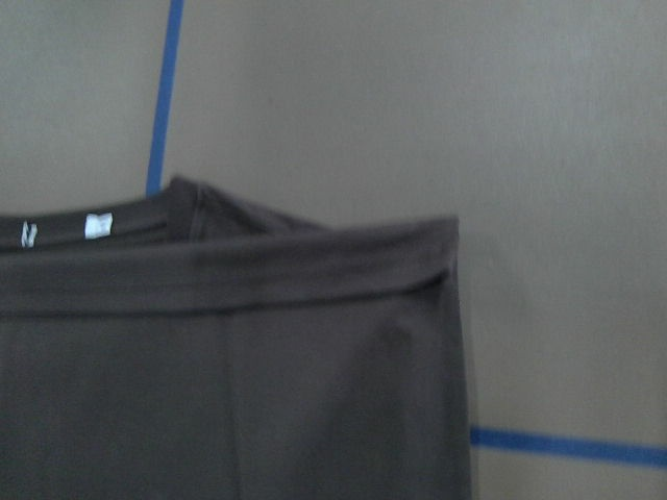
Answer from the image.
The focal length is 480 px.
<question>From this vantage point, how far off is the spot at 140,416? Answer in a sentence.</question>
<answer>The distance from the camera to the spot at 140,416 is 27.9 centimetres.</answer>
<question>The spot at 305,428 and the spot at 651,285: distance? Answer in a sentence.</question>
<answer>The actual distance between the spot at 305,428 and the spot at 651,285 is close to 18.7 centimetres.</answer>
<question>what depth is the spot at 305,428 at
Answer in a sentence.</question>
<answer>The camera is separated from the spot at 305,428 by 25.6 centimetres.</answer>
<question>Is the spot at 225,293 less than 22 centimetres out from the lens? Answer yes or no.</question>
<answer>no</answer>
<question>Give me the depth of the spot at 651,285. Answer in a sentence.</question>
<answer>Judging by eye, the spot at 651,285 is 23.3 centimetres from the camera.</answer>
